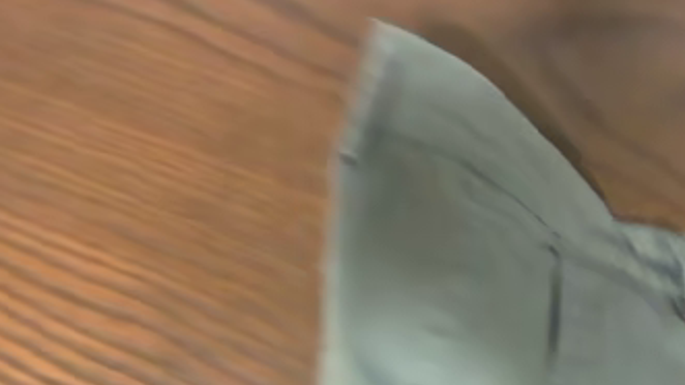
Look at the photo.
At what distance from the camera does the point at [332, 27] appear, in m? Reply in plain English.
Maybe 0.348 m.
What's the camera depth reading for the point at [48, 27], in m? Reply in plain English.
Approximately 0.360 m.
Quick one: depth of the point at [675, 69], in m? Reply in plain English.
0.330 m, roughly.
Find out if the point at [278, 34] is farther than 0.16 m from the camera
Yes
